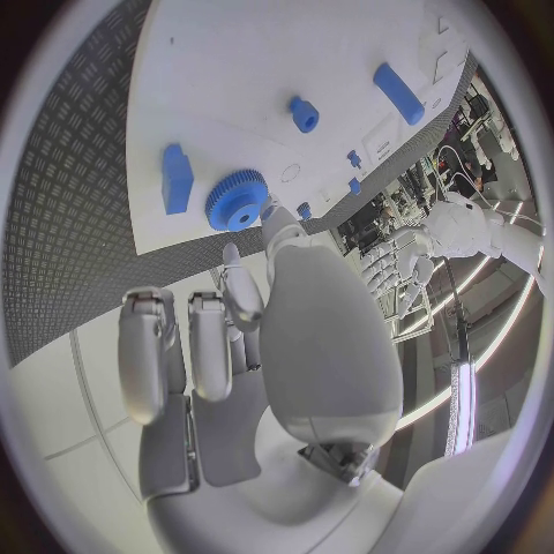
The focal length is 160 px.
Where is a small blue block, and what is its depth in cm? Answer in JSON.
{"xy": [177, 177], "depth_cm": 6.0}
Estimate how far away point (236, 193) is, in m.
0.12
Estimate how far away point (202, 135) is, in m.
0.07
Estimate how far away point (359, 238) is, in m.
1.72
